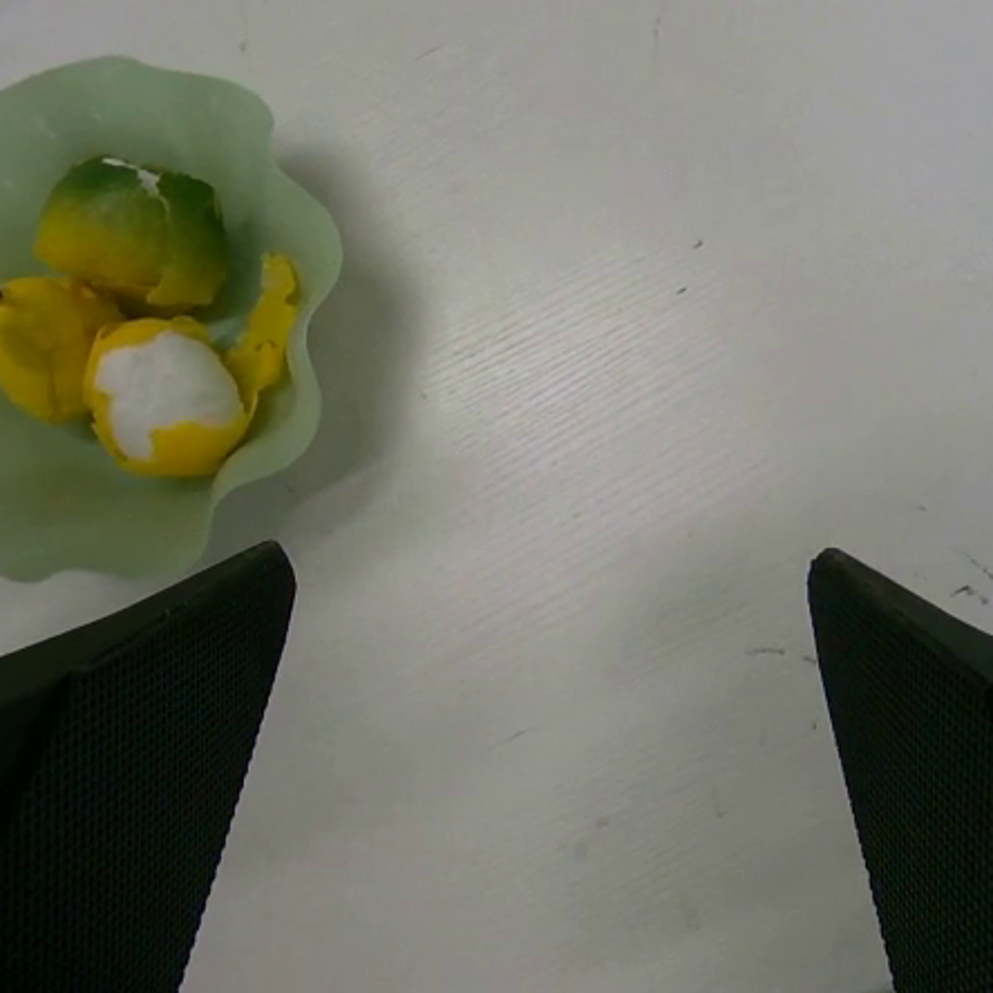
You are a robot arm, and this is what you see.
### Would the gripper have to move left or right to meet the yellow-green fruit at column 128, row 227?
left

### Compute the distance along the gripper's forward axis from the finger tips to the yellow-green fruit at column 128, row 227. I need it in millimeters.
226mm

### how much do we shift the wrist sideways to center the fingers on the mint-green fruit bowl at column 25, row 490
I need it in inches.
left 9.6in

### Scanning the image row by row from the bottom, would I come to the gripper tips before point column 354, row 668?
no

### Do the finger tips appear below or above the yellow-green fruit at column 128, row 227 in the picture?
below

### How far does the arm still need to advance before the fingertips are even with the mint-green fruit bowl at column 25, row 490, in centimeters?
15.4cm

